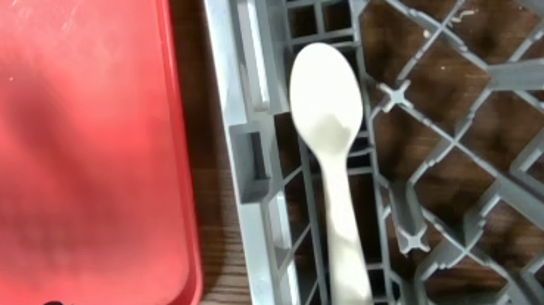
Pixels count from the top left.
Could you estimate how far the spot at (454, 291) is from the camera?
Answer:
264 mm
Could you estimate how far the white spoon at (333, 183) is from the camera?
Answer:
232 mm
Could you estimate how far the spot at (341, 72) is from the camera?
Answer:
217 mm
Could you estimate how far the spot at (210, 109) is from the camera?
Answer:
279 mm
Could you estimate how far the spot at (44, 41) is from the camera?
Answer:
293 mm
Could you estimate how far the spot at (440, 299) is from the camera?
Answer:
263 mm
